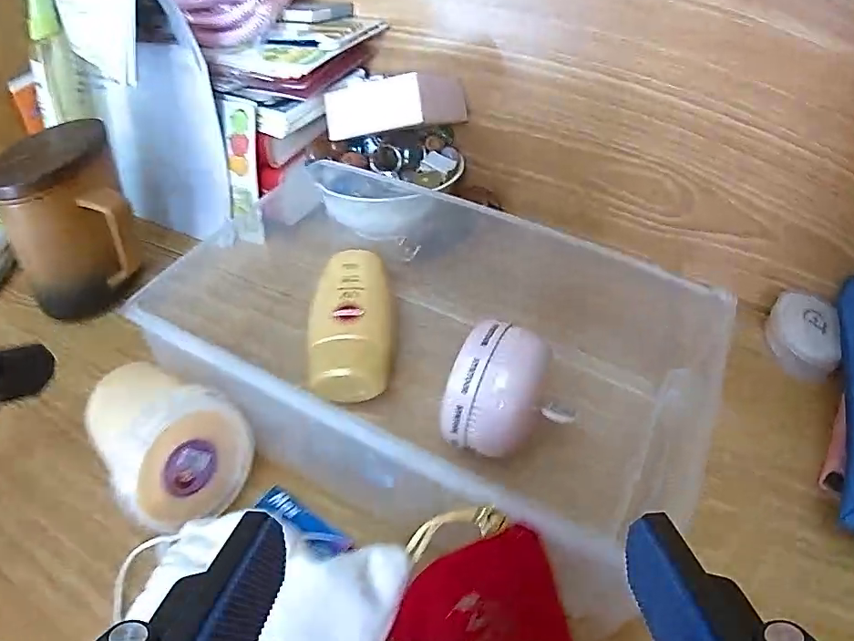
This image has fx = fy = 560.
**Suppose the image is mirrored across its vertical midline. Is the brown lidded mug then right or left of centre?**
Right.

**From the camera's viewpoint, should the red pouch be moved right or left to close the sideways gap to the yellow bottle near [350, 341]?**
Left.

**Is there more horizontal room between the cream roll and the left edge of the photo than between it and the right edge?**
No.

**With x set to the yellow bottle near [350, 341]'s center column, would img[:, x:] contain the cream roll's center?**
No.

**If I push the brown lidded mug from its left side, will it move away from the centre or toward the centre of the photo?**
Toward the centre.

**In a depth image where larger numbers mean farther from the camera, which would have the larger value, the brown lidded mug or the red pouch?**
The brown lidded mug.

